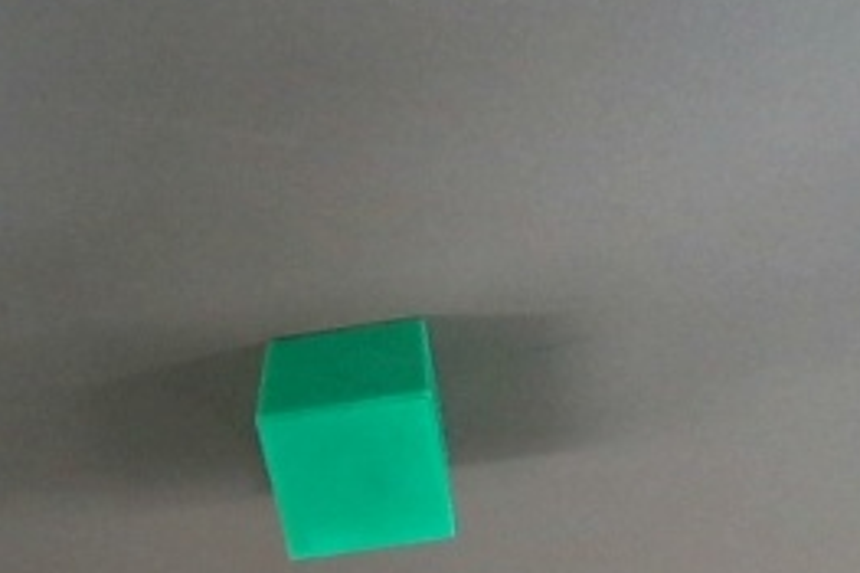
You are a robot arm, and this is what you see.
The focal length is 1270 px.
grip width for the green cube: 4 centimeters
